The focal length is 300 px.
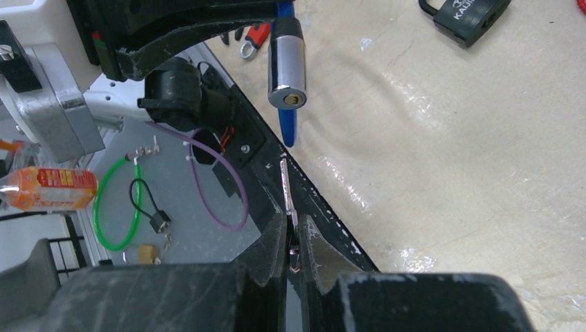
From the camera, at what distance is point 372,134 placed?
1.237ft

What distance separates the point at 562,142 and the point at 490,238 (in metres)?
0.112

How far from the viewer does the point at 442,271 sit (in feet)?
1.057

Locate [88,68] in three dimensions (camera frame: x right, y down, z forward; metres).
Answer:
(-0.117, -0.057, 0.166)

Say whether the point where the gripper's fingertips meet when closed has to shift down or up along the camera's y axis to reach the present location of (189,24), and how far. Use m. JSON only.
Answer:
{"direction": "up", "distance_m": 0.115}

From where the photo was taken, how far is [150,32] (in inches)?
6.63

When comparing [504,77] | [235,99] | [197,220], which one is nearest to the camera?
[504,77]

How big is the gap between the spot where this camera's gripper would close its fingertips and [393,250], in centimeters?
24.3

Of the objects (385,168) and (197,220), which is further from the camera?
(197,220)

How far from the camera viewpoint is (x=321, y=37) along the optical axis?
0.430m

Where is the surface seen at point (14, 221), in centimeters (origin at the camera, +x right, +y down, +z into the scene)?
(-228.2, 41.3, 238.0)

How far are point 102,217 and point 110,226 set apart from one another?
0.043 m

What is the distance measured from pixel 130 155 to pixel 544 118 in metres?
0.697

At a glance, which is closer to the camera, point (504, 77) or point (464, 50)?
point (504, 77)

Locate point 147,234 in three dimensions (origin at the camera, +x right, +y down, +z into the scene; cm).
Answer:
(-30.9, 13.2, 61.1)

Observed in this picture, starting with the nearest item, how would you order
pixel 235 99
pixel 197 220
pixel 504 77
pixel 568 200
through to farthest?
pixel 568 200 → pixel 504 77 → pixel 235 99 → pixel 197 220

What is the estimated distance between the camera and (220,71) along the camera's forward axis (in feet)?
1.770

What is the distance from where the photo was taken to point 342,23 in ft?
1.355

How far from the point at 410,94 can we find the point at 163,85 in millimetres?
310

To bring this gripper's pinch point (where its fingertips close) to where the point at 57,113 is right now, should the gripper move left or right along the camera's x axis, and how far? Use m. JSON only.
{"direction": "left", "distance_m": 0.099}

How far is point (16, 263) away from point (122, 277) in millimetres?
3039

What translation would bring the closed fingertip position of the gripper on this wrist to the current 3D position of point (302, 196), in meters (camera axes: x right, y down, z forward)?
(0.007, 0.011, 0.274)

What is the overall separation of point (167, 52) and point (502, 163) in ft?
1.037

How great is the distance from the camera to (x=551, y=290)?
27.2cm

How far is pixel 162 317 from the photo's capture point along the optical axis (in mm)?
30

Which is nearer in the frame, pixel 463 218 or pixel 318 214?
pixel 463 218

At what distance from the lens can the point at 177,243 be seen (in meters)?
0.559
